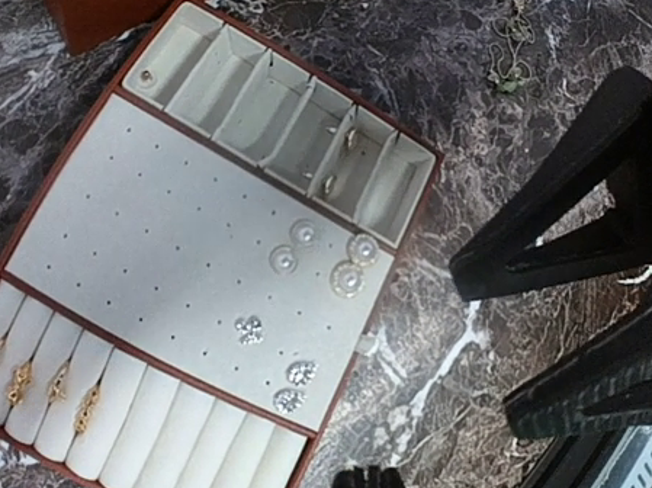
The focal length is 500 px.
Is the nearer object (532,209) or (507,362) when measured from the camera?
(532,209)

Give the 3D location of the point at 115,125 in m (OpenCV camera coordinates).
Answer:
(-0.090, -0.049, 0.195)

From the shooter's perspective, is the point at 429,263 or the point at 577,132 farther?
the point at 429,263

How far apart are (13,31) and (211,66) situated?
0.108 m

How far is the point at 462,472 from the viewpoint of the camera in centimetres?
25.3

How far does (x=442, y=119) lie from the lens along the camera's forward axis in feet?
0.916

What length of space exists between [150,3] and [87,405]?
182 millimetres

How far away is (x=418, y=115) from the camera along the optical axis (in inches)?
10.80

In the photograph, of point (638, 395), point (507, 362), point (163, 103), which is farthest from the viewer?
point (507, 362)

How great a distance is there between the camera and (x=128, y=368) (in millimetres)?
185

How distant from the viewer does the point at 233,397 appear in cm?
19.8

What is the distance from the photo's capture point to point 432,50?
0.284 metres

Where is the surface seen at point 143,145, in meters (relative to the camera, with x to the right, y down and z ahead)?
(-0.077, -0.040, 0.198)

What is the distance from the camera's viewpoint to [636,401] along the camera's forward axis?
0.326 ft

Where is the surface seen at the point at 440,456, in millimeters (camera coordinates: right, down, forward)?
(61, 116, 250)

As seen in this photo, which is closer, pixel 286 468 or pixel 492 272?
pixel 492 272

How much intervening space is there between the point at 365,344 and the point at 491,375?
3.86 inches

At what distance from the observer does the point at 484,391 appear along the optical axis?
0.868 feet

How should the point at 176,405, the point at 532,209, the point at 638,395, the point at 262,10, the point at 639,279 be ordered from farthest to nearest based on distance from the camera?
the point at 639,279, the point at 262,10, the point at 176,405, the point at 532,209, the point at 638,395

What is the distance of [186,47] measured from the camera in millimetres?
224

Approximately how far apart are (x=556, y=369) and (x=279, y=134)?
0.179m

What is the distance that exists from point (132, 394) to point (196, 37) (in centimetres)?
16.4

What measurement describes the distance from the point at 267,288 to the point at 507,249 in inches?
4.36
